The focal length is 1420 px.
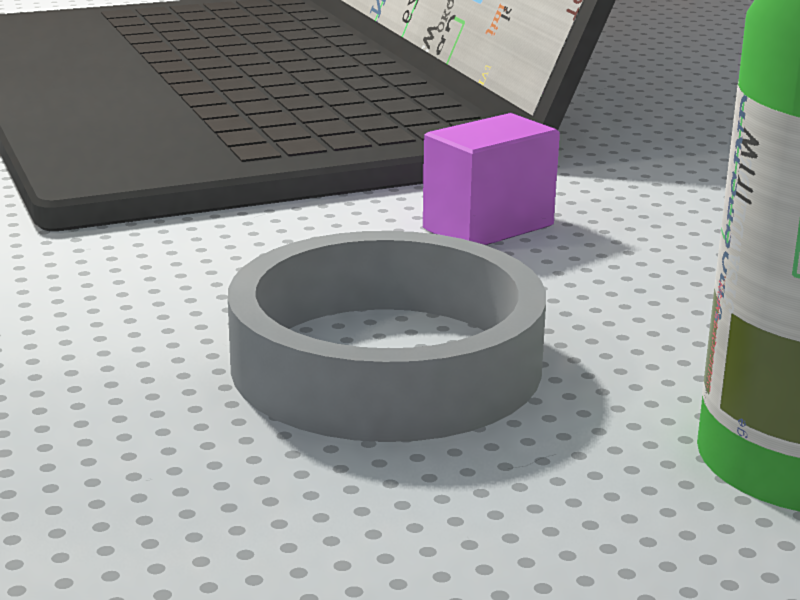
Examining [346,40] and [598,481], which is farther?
[346,40]

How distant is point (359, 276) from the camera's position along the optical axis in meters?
0.448

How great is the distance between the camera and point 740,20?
2.699ft

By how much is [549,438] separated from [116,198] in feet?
0.684

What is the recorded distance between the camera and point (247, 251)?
0.497 metres

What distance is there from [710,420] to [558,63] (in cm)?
24.2

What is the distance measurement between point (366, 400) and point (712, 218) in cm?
21.0

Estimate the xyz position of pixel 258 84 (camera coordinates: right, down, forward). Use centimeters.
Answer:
(-6.4, -9.8, 64.4)

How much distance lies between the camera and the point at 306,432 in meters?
0.382

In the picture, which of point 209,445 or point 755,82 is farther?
point 209,445

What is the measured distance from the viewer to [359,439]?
0.378 meters

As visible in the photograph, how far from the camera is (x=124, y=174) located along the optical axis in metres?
0.532

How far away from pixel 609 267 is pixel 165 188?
6.47 inches

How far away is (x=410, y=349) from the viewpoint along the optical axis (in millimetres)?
375

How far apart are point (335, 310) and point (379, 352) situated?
0.079 metres

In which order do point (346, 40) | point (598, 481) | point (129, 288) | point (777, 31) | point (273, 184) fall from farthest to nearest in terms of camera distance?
1. point (346, 40)
2. point (273, 184)
3. point (129, 288)
4. point (598, 481)
5. point (777, 31)

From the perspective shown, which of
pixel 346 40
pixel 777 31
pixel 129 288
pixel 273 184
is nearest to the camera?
pixel 777 31

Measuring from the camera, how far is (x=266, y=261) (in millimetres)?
427

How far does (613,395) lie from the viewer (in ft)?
1.324

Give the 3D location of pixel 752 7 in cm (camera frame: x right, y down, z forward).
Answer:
(8.2, -6.8, 33.0)

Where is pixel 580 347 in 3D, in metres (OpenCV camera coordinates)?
(0.055, 0.014, 0.431)

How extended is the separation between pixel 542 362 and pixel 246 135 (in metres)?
0.211
